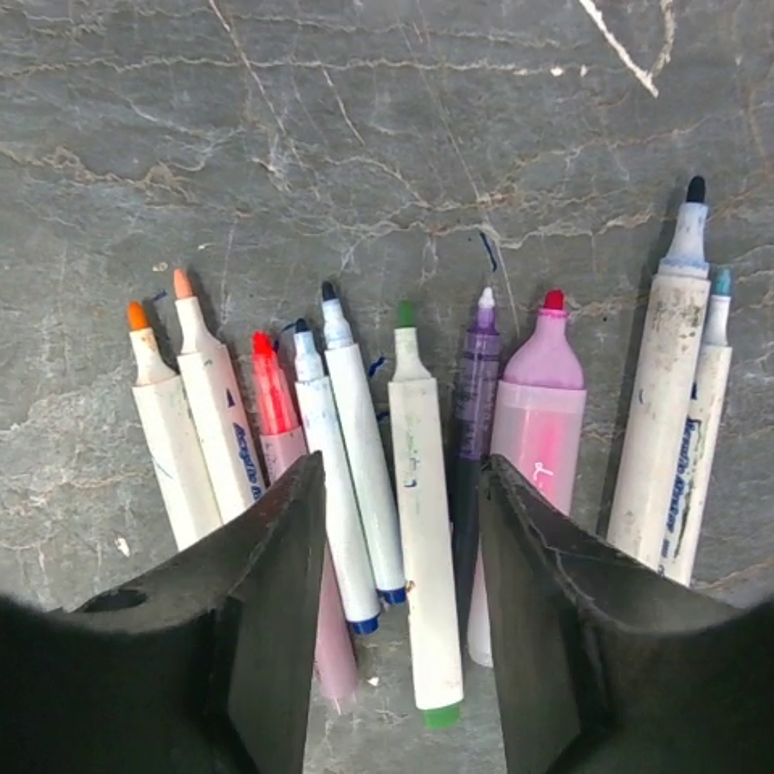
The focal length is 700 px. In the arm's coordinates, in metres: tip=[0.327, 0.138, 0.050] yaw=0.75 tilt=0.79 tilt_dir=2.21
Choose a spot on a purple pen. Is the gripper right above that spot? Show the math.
Purple pen: at (478, 374)
Spot straight below the gripper: (390, 441)
Gap right in the picture ≈ 0.023 m
Gap up in the picture ≈ 0.018 m
Picture right, in the arm's axes = (cos(yaw), sin(yaw)) = (cos(0.75), sin(0.75)) = (0.732, 0.682)
Picture up, in the arm's axes = (-sin(yaw), cos(yaw)) = (-0.682, 0.732)
Move = gap right * picture right + gap up * picture up = 0.023 * (0.732, 0.682) + 0.018 * (-0.682, 0.732) = (0.005, 0.029) m
Goal = tip + move = (0.327, 0.138) + (0.005, 0.029) = (0.332, 0.167) m
Length of the move = sqrt(0.005^2 + 0.029^2) = 0.029 m
Lined up (within 0.02 m)? 0.029 >= 0.02, so no
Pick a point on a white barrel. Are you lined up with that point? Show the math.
White barrel: at (160, 399)
Spot straight below the gripper: (390, 441)
Gap right in the picture ≈ -0.057 m
Gap up in the picture ≈ 0.012 m
Picture right, in the arm's axes = (cos(yaw), sin(yaw)) = (cos(0.75), sin(0.75)) = (0.732, 0.682)
Picture up, in the arm's axes = (-sin(yaw), cos(yaw)) = (-0.682, 0.732)
Move = gap right * picture right + gap up * picture up = -0.057 * (0.732, 0.682) + 0.012 * (-0.682, 0.732) = (-0.050, -0.030) m
Goal = tip + move = (0.327, 0.138) + (-0.050, -0.030) = (0.277, 0.108) m
Length of the move = sqrt((-0.050)^2 + (-0.030)^2) = 0.058 m
Lined up (within 0.02 m)? 0.058 >= 0.02, so no
